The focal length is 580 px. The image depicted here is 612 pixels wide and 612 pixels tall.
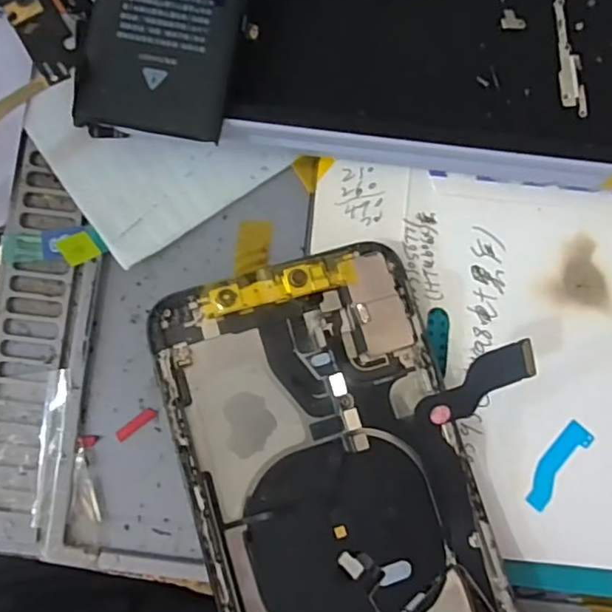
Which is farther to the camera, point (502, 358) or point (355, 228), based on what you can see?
point (355, 228)

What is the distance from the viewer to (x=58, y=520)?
16.6 cm

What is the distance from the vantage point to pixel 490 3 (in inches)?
7.05

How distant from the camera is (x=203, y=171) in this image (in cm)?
17.7

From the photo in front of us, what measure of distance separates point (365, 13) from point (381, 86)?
0.023 m

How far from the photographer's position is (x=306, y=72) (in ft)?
0.561

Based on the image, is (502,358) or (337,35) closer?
(502,358)

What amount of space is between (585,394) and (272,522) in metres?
0.099

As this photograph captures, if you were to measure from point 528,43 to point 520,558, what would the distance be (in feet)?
0.503

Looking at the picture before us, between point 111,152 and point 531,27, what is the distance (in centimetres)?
13.4

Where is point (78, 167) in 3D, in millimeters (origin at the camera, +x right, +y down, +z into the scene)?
(-69, -42, 172)

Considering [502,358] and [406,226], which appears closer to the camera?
[502,358]

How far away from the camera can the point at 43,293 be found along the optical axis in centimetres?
17.2

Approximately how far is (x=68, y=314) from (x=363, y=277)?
0.293ft

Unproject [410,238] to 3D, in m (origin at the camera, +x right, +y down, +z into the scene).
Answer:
(0.032, -0.021, 0.179)

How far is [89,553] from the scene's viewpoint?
0.168 m

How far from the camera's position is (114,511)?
0.559ft

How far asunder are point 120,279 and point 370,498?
0.098 metres

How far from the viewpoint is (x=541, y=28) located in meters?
0.180

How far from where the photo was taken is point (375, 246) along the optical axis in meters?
0.171

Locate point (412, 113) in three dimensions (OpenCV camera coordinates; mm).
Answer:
(32, -58, 175)
